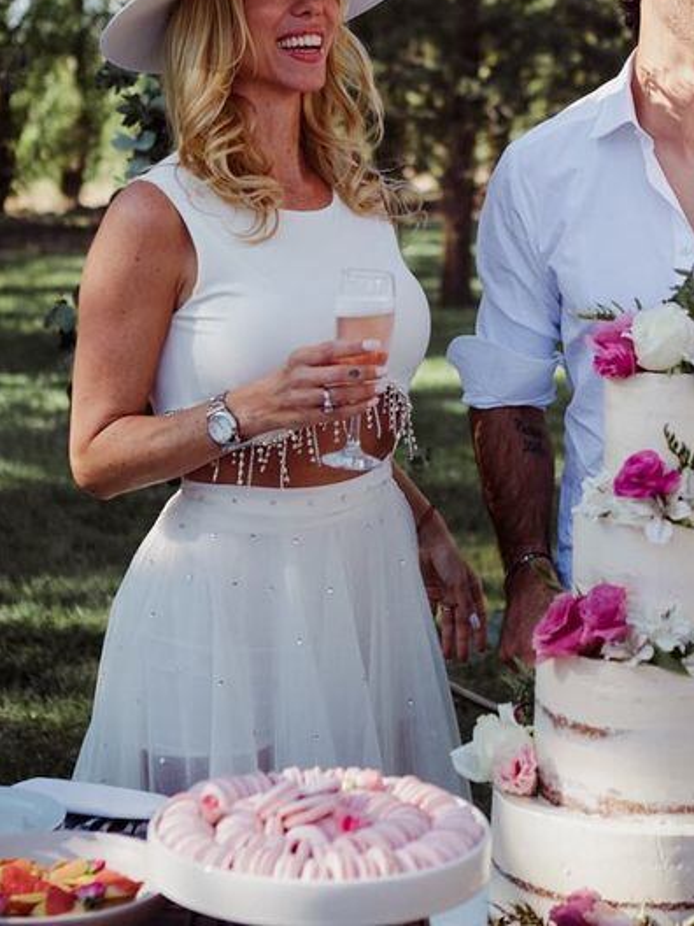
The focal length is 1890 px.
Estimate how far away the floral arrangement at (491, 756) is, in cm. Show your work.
Edges: (509, 703), (509, 794)
True size ~ 11.5 cm
Apparent size = 794 - 703 = 91 px
Distance = focal length * true size / apparent size = 1890 * 11.5 / 91 = 238.8 cm
